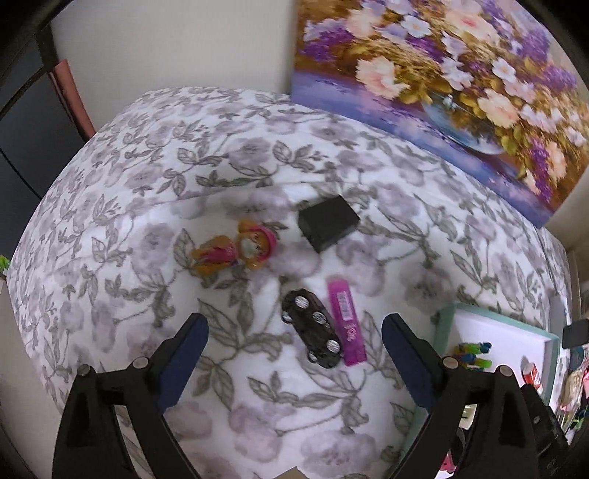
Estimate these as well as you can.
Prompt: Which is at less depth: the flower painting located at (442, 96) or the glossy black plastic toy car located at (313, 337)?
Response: The closer one is the glossy black plastic toy car.

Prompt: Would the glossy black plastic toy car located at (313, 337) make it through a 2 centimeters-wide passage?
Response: No.

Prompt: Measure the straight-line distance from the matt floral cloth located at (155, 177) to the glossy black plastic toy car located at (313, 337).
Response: Somewhere around 30.6 centimeters.

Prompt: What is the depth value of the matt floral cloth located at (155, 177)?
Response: That's 27.8 centimeters.

